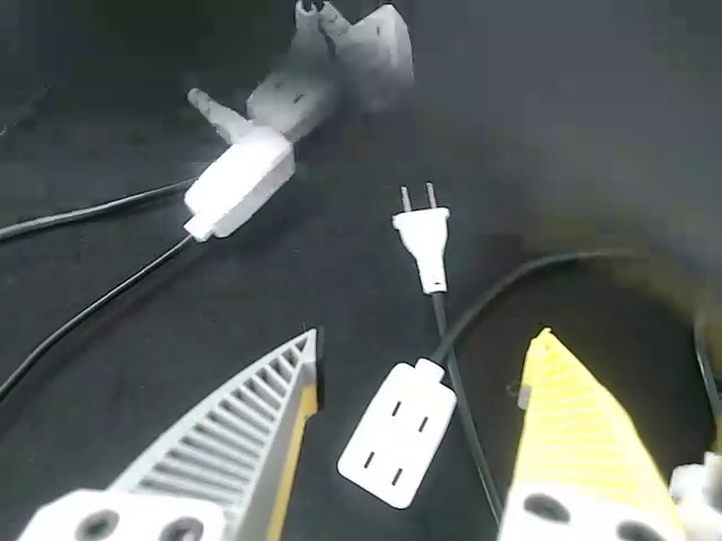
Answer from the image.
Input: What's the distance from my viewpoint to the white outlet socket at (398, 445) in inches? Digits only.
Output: 7.6
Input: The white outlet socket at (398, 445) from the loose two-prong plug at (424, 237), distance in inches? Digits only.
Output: 3.7
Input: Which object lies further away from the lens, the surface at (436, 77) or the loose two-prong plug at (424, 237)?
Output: surface at (436, 77)
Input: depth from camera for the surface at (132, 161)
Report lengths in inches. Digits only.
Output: 9.7
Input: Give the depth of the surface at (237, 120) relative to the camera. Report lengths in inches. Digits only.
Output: 9.2
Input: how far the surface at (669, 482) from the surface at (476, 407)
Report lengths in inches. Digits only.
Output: 3.4
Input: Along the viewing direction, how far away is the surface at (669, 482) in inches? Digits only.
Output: 8.5
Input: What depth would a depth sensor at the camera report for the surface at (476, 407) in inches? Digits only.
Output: 8.6
